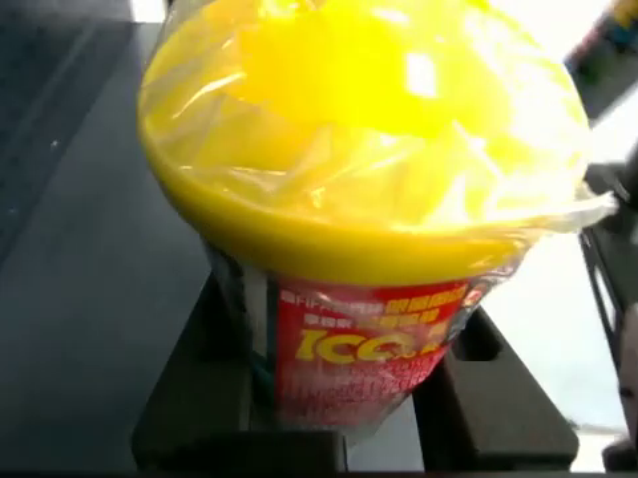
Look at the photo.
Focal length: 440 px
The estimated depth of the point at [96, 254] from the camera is 0.31m.
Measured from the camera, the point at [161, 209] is 0.34m away.
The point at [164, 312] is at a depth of 0.28m.
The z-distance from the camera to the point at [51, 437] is 0.23m.
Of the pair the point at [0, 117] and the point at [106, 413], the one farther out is the point at [0, 117].
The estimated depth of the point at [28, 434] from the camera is 0.23m.
